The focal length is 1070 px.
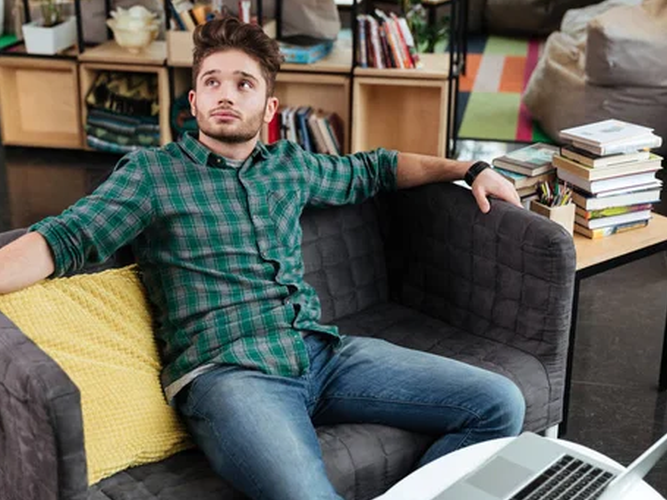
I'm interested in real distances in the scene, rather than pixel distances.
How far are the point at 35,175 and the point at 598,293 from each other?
2.66 m

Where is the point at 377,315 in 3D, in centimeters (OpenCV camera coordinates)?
(11, 16, 268)

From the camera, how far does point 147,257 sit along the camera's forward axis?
7.30 feet

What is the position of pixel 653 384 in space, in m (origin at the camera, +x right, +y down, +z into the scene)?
(0.93, 0.39, 3.11)

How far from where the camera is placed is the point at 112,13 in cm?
522

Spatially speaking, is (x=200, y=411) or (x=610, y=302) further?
(x=610, y=302)

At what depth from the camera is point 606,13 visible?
5175 mm

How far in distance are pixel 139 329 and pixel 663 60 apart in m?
3.60

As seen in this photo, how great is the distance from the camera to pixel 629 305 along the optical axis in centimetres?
362

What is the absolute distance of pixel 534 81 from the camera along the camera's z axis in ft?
18.7

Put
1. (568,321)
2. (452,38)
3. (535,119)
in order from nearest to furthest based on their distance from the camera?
(568,321) < (452,38) < (535,119)

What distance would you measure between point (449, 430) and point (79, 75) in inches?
136

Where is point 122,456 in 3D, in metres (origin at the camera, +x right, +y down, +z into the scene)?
(-0.40, 0.39, 2.03)

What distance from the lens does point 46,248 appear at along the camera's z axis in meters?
2.02

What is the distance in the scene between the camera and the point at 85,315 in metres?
2.12

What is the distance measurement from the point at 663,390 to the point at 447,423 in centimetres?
113

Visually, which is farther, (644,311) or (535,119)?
(535,119)

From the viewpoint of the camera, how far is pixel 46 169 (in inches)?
199

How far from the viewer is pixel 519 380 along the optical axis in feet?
7.84

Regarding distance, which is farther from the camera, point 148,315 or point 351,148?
point 351,148

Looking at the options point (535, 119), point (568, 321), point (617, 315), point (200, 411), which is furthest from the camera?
point (535, 119)

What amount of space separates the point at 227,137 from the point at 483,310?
767 millimetres

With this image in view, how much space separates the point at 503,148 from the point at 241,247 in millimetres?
3273
